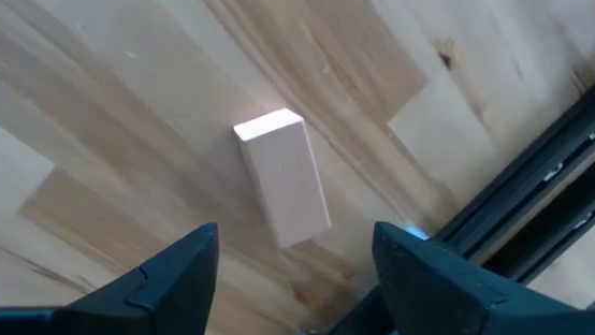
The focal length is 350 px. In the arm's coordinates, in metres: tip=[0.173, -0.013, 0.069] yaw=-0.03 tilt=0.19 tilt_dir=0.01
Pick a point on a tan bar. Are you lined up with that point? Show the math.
Tan bar: at (284, 177)
Spot straight below the gripper: (259, 162)
Error right in the image ≈ 0.013 m
Error up in the image ≈ -0.010 m
Image right, in the arm's axes = (cos(yaw), sin(yaw)) = (cos(-0.03), sin(-0.03)) = (1.000, -0.030)
Image up, in the arm's axes = (-sin(yaw), cos(yaw)) = (0.030, 1.000)
Move = error right · image right + error up · image up = 0.013 · (1.000, -0.030) + (-0.010) · (0.030, 1.000) = (0.013, -0.010) m
Target = tip + move = (0.173, -0.013) + (0.013, -0.010) = (0.186, -0.023) m
Distance to move = √(0.013² + (-0.010)²) = 0.016 m
Lined up (within 0.02 m)? 0.016 < 0.02, so yes
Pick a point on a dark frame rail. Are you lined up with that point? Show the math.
Dark frame rail: at (528, 187)
Spot straight below the gripper: (259, 162)
Error right in the image ≈ 0.164 m
Error up in the image ≈ -0.023 m
Image right, in the arm's axes = (cos(yaw), sin(yaw)) = (cos(-0.03), sin(-0.03)) = (1.000, -0.030)
Image up, in the arm's axes = (-sin(yaw), cos(yaw)) = (0.030, 1.000)
Move = error right · image right + error up · image up = 0.164 · (1.000, -0.030) + (-0.023) · (0.030, 1.000) = (0.163, -0.028) m
Target = tip + move = (0.173, -0.013) + (0.163, -0.028) = (0.336, -0.041) m
Distance to move = √(0.163² + (-0.028)²) = 0.165 m
Lined up (within 0.02 m)? 0.165 ≥ 0.02, so no
